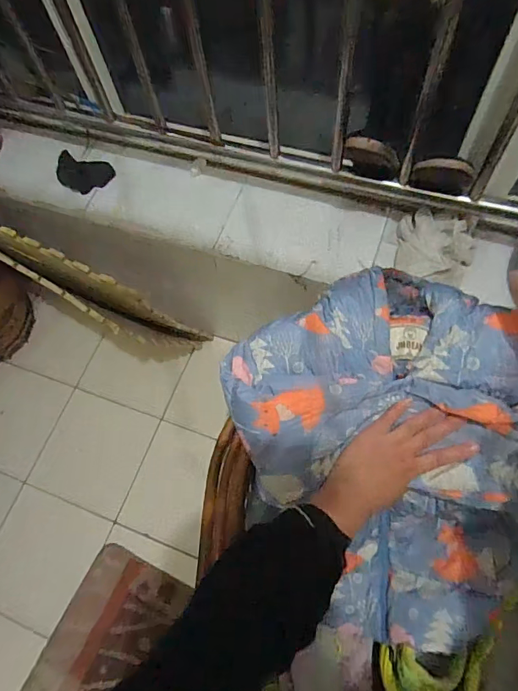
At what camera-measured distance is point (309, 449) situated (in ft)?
1.58

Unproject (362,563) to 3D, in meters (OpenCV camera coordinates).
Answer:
(0.156, 0.328, 0.664)

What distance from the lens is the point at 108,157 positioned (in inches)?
40.69

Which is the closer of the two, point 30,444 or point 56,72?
point 56,72

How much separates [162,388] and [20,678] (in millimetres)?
746

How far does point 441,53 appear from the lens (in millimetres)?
594

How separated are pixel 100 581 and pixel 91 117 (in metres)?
1.12

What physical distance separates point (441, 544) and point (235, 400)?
379mm

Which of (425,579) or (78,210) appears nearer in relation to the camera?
(425,579)

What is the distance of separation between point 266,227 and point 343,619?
0.71 m

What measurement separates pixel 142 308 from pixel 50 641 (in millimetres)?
836

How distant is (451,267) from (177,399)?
822 millimetres

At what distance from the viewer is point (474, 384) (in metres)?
0.46

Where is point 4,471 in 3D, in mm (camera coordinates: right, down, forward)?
(-699, 347, 1214)

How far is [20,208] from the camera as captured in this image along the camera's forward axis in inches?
42.07

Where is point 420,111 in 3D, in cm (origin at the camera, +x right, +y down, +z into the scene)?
(24.4, -35.2, 66.5)

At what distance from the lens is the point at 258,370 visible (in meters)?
0.49

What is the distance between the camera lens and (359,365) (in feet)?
1.55

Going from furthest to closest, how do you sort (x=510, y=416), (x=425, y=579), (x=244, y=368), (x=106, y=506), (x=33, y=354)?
(x=33, y=354), (x=106, y=506), (x=425, y=579), (x=244, y=368), (x=510, y=416)

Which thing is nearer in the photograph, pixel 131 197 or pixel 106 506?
pixel 131 197

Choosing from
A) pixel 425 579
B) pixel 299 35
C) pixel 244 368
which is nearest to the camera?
pixel 244 368

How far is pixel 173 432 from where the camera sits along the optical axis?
50.16 inches

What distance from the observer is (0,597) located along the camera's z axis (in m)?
1.09
